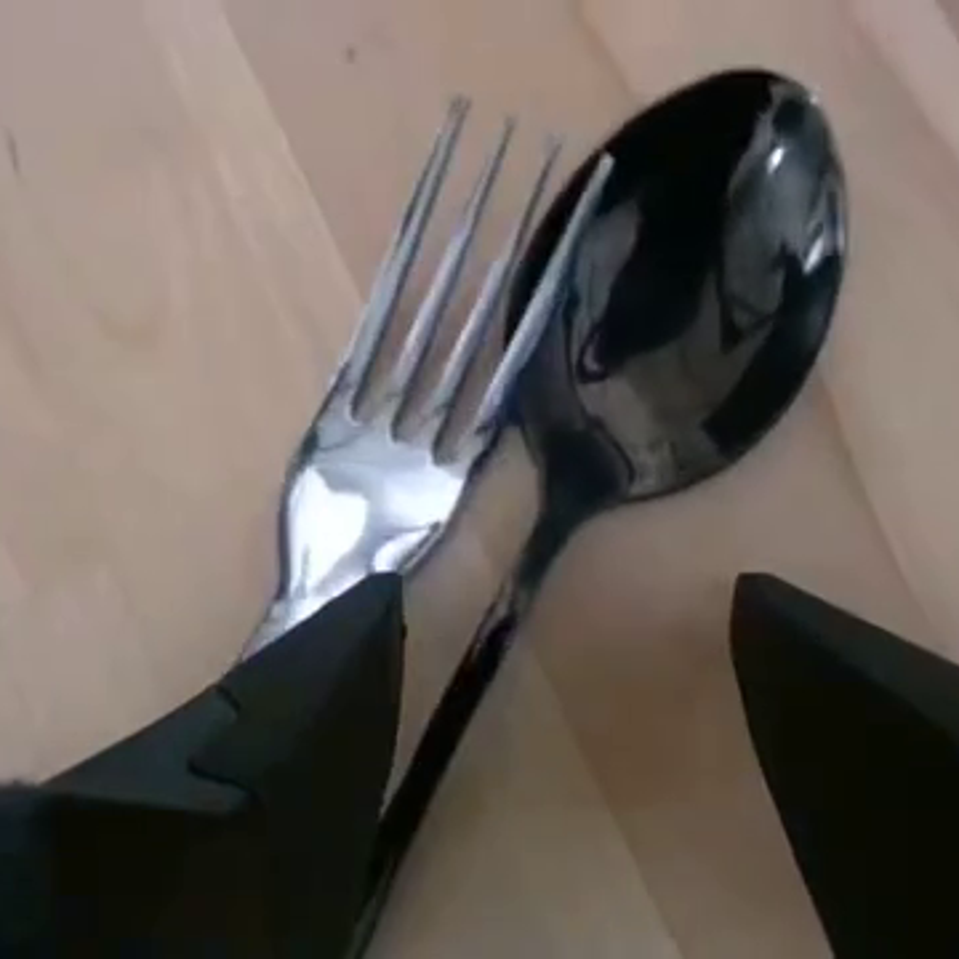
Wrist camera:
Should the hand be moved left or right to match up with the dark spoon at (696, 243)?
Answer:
Right.
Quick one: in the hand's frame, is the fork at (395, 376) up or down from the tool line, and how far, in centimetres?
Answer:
Up 2.8 cm.
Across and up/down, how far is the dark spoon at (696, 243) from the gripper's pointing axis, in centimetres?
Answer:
Right 1.6 cm / up 4.6 cm.
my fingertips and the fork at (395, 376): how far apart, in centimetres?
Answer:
Approximately 3.9 cm.
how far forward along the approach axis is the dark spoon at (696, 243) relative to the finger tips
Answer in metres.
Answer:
Approximately 0.013 m.
